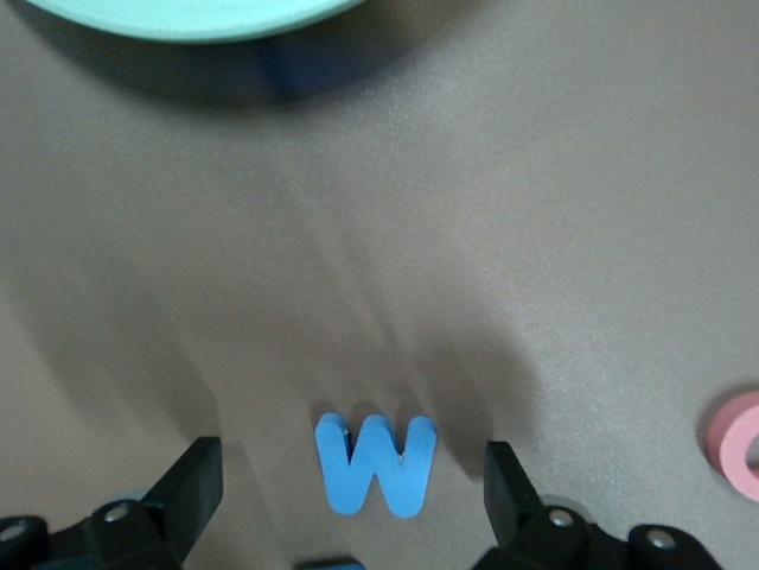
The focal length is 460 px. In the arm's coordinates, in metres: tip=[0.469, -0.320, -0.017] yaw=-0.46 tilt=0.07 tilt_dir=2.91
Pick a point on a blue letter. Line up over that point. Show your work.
Blue letter: pixel (401, 474)
Spot straight below the gripper: (354, 464)
Gap right in the image ≈ 0.017 m
Gap up in the image ≈ 0.004 m
Image right, in the arm's axes = (cos(yaw), sin(yaw)) = (cos(-0.46), sin(-0.46)) = (0.896, -0.444)
Image up, in the arm's axes = (-sin(yaw), cos(yaw)) = (0.444, 0.896)
Move = gap right × image right + gap up × image up = 0.017 × (0.896, -0.444) + 0.004 × (0.444, 0.896) = (0.017, -0.004) m
Target = tip + move = (0.469, -0.320) + (0.017, -0.004) = (0.486, -0.324) m
Distance to move = √(0.017² + (-0.004)²) = 0.017 m
Already lined up (within 0.02 m)? 0.017 < 0.02, so yes
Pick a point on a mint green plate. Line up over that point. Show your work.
Mint green plate: pixel (167, 20)
Spot straight below the gripper: (354, 464)
Gap right in the image ≈ -0.038 m
Gap up in the image ≈ 0.134 m
Image right, in the arm's axes = (cos(yaw), sin(yaw)) = (cos(-0.46), sin(-0.46)) = (0.896, -0.444)
Image up, in the arm's axes = (-sin(yaw), cos(yaw)) = (0.444, 0.896)
Move = gap right × image right + gap up × image up = -0.038 × (0.896, -0.444) + 0.134 × (0.444, 0.896) = (0.025, 0.137) m
Target = tip + move = (0.469, -0.320) + (0.025, 0.137) = (0.494, -0.183) m
Distance to move = √(0.025² + 0.137²) = 0.139 m
Already lined up (within 0.02 m)? 0.139 ≥ 0.02, so no
